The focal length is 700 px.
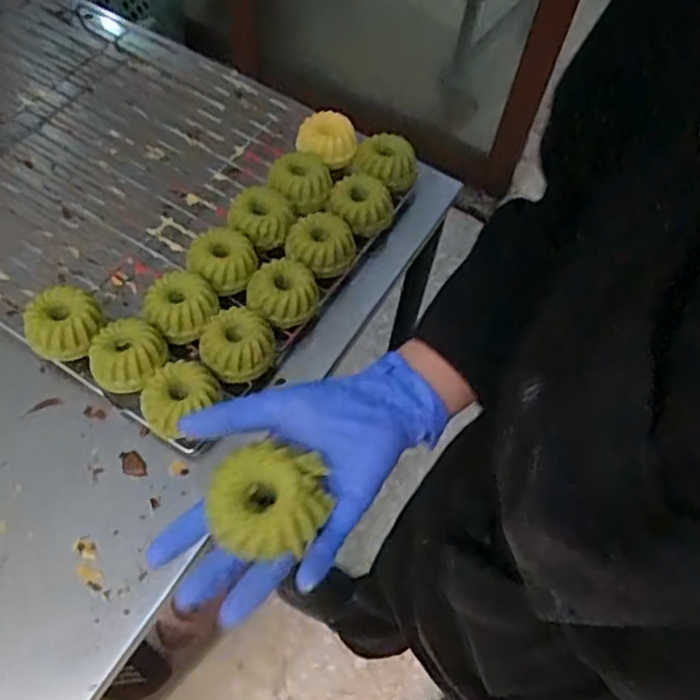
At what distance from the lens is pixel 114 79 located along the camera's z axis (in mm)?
819

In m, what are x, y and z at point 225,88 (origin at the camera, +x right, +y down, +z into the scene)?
(-0.146, -0.305, 0.814)

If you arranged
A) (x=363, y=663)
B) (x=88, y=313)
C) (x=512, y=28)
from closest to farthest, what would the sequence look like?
(x=88, y=313) → (x=363, y=663) → (x=512, y=28)

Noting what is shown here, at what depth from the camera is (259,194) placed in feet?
2.300

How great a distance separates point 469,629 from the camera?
19.64 inches

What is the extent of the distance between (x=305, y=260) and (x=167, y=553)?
0.349 meters

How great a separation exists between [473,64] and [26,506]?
1689 millimetres

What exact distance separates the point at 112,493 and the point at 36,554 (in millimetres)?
73

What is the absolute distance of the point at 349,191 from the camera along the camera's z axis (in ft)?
2.356

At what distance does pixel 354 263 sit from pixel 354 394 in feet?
1.013

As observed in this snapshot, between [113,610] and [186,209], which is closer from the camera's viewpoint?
[113,610]

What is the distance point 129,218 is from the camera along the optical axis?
71.9cm

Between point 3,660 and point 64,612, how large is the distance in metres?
0.051

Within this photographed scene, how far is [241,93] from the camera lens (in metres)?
0.814

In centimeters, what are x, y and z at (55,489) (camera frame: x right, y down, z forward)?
(-24.7, 11.8, 58.5)

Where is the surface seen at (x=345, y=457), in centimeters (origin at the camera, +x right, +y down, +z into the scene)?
(-0.2, 6.3, 40.4)

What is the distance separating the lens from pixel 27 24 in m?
0.840

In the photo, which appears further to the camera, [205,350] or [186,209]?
[186,209]

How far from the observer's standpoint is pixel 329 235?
0.679m

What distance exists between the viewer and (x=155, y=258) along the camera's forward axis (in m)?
0.697

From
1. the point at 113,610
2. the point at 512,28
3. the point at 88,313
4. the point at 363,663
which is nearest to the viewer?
the point at 113,610

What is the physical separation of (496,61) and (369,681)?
158.6cm

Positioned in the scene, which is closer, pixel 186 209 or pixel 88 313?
pixel 88 313
